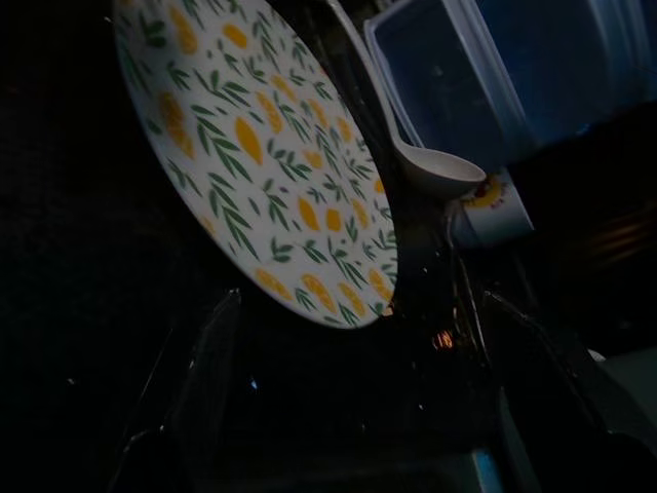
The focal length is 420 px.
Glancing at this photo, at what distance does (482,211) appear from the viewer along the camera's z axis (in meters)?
0.464

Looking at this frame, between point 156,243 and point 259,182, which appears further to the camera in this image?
point 259,182

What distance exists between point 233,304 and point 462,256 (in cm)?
39.4

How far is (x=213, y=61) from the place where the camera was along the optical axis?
0.614 ft

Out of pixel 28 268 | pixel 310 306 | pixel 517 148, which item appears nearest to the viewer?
pixel 28 268

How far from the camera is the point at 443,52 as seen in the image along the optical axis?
1.409 feet

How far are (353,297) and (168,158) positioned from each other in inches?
4.23

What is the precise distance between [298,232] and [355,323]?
4.8 centimetres

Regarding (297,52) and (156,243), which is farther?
(297,52)

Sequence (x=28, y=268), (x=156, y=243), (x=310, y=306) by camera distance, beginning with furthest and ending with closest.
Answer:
(x=310, y=306)
(x=156, y=243)
(x=28, y=268)

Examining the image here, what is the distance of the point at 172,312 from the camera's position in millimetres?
119

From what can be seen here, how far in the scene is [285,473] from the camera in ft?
0.445

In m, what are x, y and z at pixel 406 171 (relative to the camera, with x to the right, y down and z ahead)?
(0.073, -0.060, 0.383)

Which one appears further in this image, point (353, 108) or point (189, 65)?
point (353, 108)

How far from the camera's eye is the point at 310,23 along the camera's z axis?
1.069 ft

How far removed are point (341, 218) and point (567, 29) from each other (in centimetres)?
34.0

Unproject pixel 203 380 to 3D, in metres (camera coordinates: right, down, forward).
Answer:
(-0.023, 0.027, 0.077)

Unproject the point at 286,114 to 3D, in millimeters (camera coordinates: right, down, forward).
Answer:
(-22, -67, 227)

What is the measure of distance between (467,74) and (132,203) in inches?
15.02

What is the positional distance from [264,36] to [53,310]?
0.200 meters

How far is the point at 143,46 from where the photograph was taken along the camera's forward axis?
144 millimetres

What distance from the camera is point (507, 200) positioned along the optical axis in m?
0.451

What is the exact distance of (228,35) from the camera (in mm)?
207
